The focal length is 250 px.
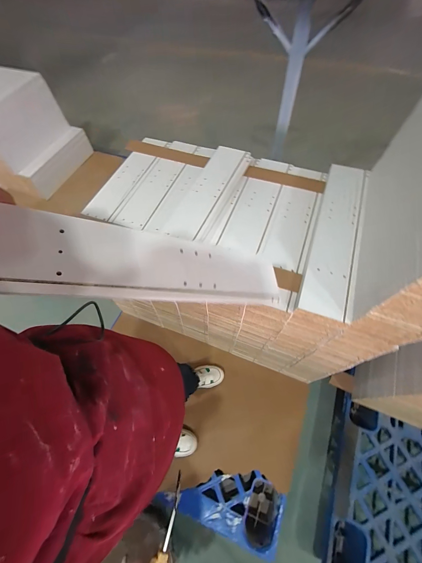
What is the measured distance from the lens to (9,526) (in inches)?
5.19

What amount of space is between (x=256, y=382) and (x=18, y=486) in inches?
40.01

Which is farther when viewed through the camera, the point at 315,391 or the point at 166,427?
the point at 315,391

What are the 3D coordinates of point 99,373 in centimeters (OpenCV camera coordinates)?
(-14.3, 11.7, 31.4)

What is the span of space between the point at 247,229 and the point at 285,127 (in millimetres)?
707

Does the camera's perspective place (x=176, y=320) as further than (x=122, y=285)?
Yes

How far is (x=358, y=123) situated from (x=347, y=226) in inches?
67.51

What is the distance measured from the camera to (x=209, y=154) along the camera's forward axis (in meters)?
0.911

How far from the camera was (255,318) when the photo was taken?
741 mm

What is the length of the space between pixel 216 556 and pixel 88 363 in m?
1.368

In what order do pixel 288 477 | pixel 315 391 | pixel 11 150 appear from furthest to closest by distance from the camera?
pixel 11 150 → pixel 315 391 → pixel 288 477

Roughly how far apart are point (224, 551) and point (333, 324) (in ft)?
4.003

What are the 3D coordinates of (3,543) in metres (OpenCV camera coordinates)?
(-0.107, 0.135, 0.126)

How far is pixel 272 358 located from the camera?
1.013 m

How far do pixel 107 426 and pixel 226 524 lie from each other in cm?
92.3

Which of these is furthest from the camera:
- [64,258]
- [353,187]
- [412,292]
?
[353,187]

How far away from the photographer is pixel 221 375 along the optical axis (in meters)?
1.075

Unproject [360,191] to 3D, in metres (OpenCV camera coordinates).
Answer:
(0.452, -0.273, 0.746)

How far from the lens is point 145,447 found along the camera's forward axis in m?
0.363

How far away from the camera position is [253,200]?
2.646ft

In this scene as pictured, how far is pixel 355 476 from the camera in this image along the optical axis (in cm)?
92.7

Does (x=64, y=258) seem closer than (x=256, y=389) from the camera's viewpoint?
Yes

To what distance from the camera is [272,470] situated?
90.3 cm
